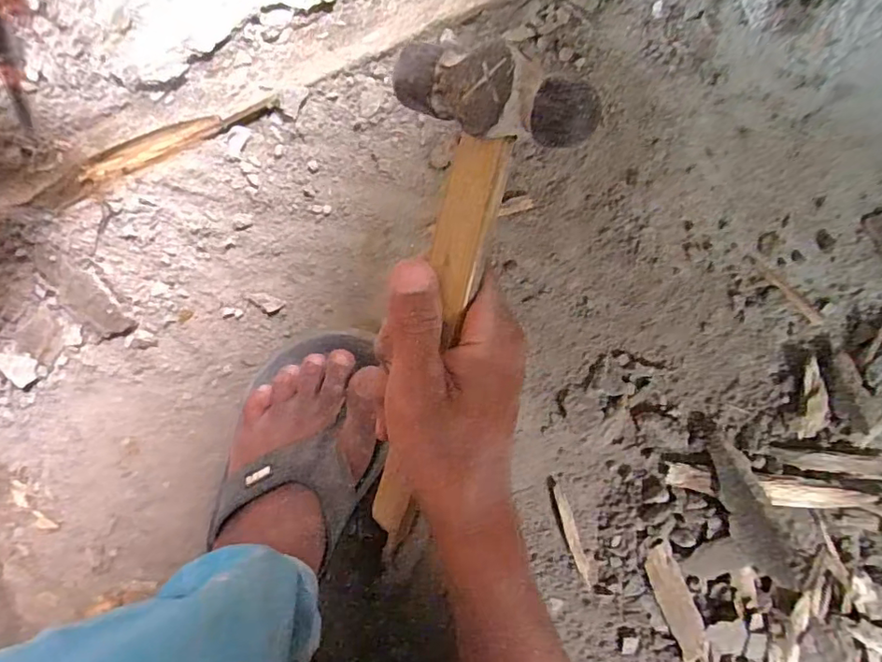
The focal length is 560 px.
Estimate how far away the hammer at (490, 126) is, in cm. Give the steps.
Edge pixels: (590, 84), (377, 522)
True span across the view ≈ 23.7 cm
Span in pixels = √((590 - 377)² + (522 - 84)²) = 487 px
Distance = focal length × true span / span in pixels = 560 × 23.7 / 487 = 27.3 cm
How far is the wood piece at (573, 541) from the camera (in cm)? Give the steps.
Edge pixels: (555, 481), (591, 589)
True span across the view ≈ 9.0 cm
Span in pixels = √((591 - 555)² + (589 - 481)²) = 114 px
Distance = focal length × true span / span in pixels = 560 × 9.0 / 114 = 44.2 cm
